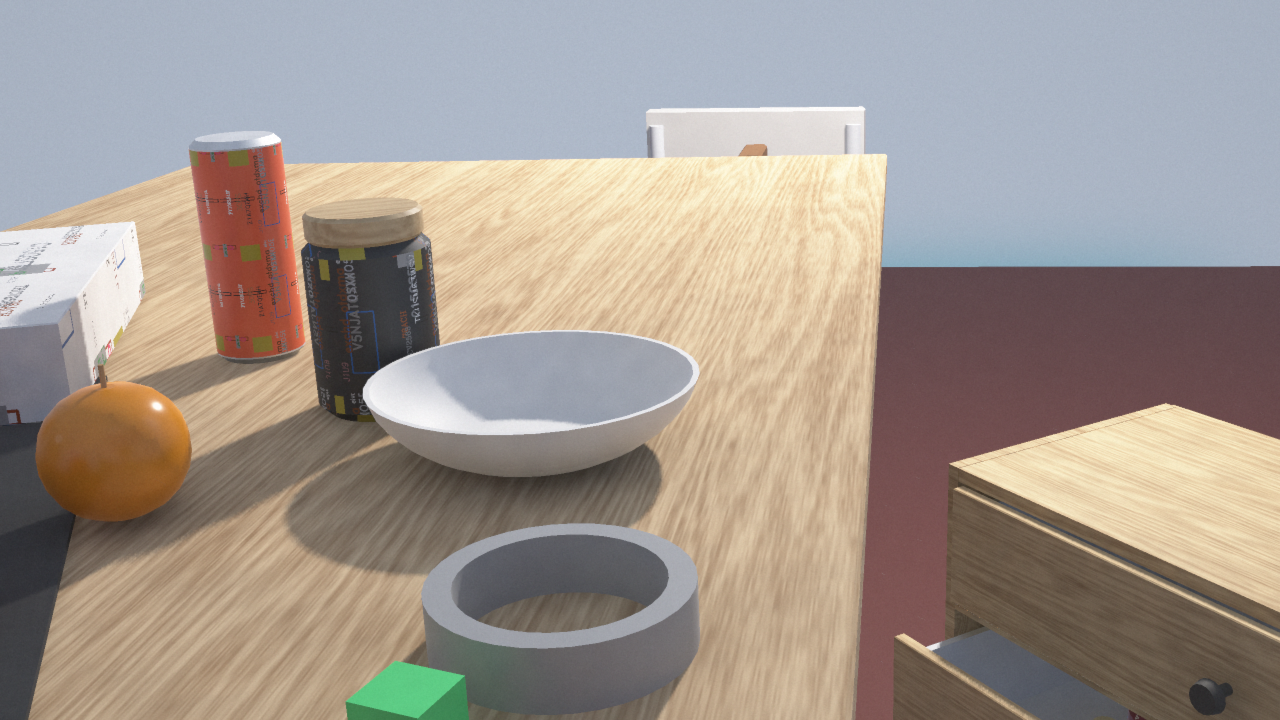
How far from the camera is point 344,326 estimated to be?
70.3 cm

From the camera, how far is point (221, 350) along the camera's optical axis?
0.837m

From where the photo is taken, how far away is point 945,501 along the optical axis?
9.588 feet

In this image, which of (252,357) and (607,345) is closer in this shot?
(607,345)

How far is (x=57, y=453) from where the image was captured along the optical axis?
574 mm

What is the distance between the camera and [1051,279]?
4654 mm

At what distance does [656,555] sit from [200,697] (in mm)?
163

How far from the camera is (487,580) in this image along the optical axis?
0.509 m

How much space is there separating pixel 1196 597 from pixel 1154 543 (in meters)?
0.069

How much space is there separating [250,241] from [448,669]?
16.77 inches

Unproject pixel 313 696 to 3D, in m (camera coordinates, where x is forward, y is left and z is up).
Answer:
(0.461, 0.109, -0.112)

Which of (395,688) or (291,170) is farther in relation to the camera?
(291,170)

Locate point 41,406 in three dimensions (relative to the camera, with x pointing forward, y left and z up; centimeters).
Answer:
(73.5, 31.8, -2.5)

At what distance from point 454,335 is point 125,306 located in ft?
0.759

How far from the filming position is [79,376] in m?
0.762

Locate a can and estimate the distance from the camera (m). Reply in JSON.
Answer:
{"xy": [247, 245], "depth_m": 0.810}

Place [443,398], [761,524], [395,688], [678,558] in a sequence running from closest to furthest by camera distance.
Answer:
[395,688], [678,558], [761,524], [443,398]

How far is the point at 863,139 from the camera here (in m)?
2.572
